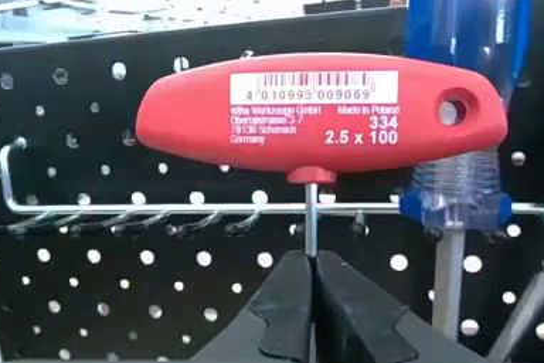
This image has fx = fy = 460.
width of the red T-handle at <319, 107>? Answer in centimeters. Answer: 2.6 cm
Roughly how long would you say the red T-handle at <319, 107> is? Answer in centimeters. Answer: 7.6 cm
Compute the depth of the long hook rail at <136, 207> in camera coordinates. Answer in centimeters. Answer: 18.2 cm
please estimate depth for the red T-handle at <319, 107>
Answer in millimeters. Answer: 90 mm
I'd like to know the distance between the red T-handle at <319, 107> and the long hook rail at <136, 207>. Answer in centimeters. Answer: 11.3 cm
